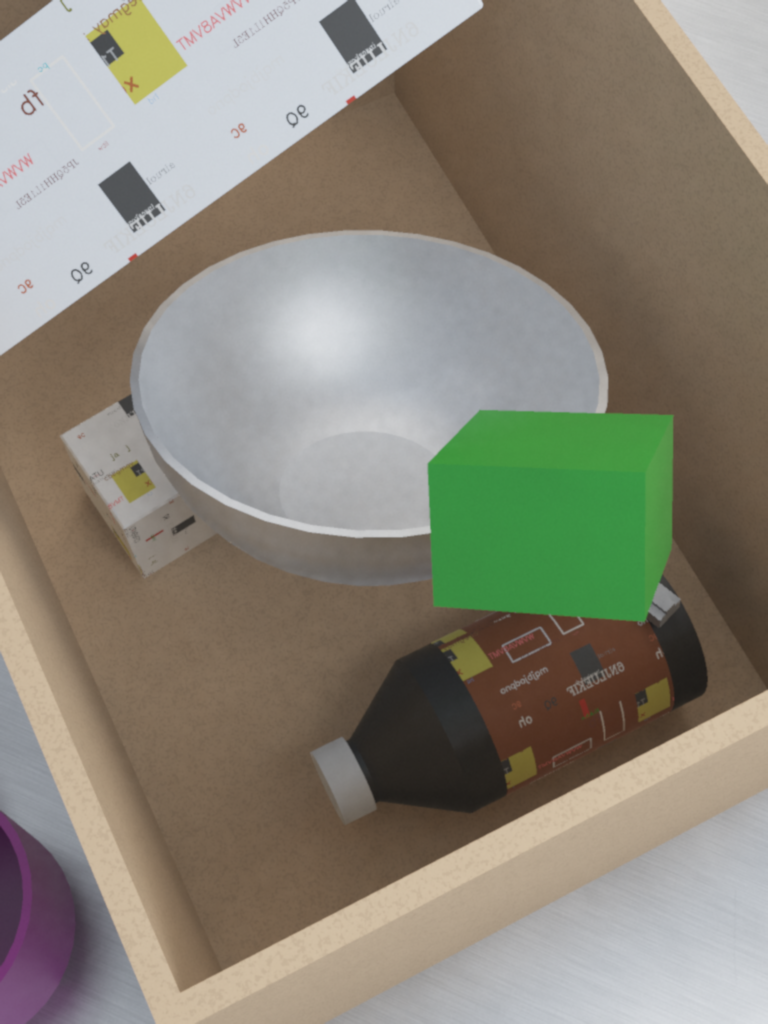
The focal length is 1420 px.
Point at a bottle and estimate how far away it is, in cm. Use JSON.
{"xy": [508, 707], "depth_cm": 51.4}
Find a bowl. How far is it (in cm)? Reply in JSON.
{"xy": [346, 390], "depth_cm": 56.9}
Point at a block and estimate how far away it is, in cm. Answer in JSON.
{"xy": [552, 513], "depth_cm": 37.6}
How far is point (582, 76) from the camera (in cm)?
50.0
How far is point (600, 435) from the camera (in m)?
0.400
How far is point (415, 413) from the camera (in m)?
0.566
